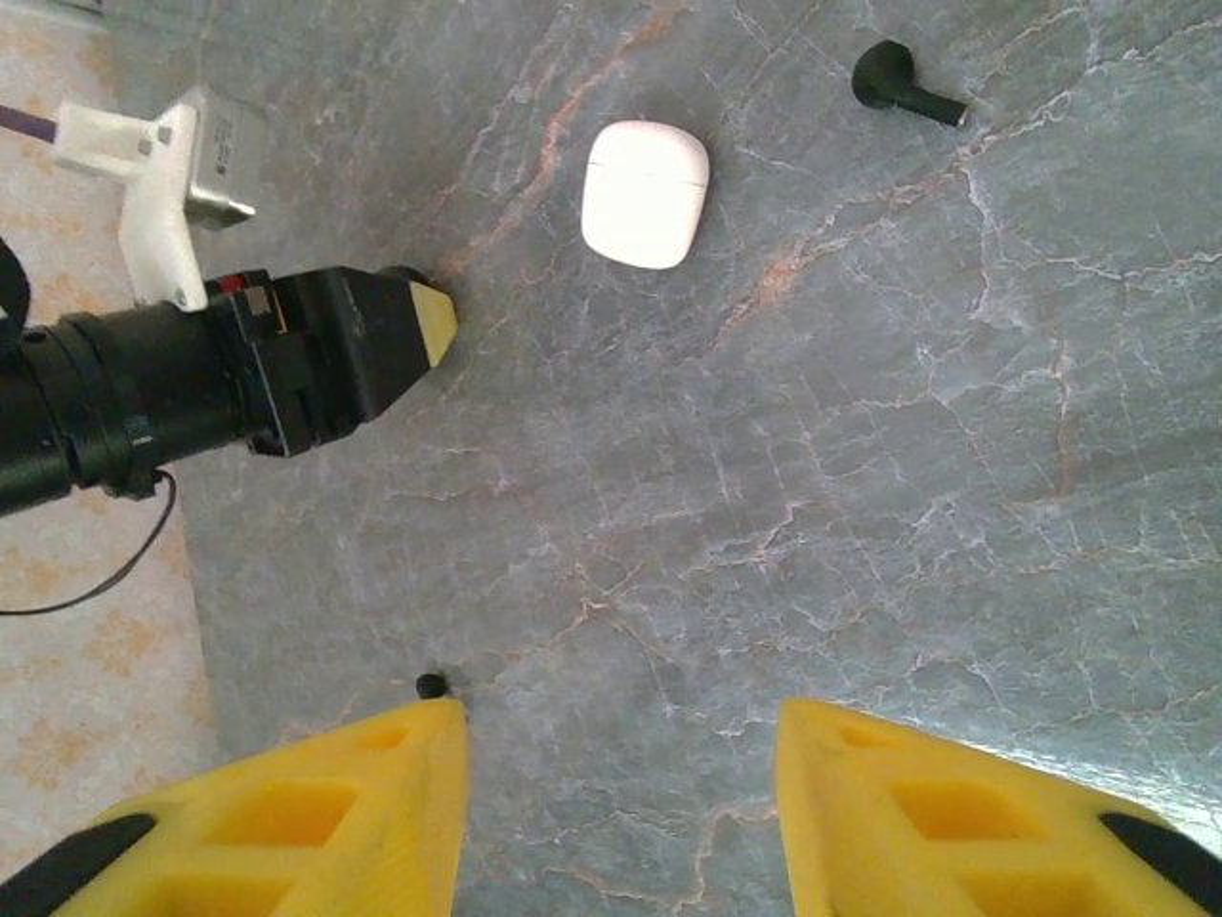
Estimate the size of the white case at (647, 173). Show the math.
Real span ≈ 4.6 cm
Opposite edges: (625, 264), (660, 123)
Apparent span = √((660 - 625)² + (264 - 123)²) = 145 px
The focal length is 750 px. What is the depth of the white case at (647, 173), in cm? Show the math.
Distance = focal length × real span / apparent span = 750 × 4.6 / 145 = 23.8 cm
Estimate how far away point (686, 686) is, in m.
0.281
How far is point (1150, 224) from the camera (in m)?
0.172
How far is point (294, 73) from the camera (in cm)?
40.0
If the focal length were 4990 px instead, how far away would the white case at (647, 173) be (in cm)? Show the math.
Distance = focal length × real span / apparent span = 4990 × 4.6 / 145 = 158.3 cm
